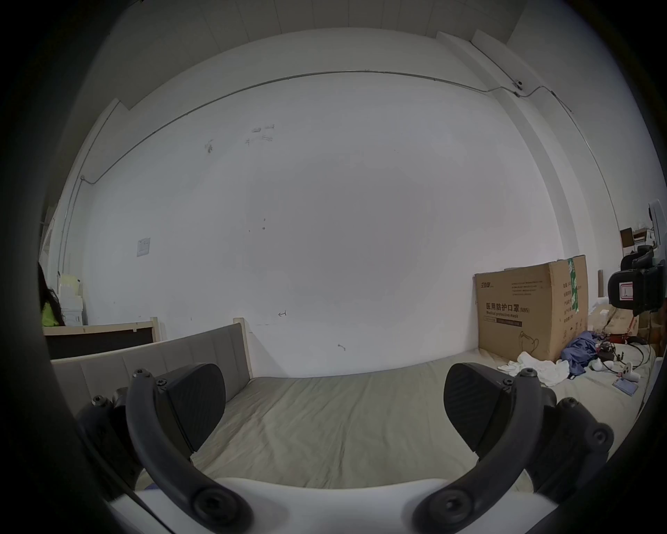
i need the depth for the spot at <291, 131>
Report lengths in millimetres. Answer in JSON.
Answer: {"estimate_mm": 1284}
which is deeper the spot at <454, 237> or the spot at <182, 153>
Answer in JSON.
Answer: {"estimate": "spot at <182, 153>"}
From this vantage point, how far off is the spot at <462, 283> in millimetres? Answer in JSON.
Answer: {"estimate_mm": 1089}
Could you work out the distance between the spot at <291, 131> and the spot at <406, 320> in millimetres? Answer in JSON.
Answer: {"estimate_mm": 1581}
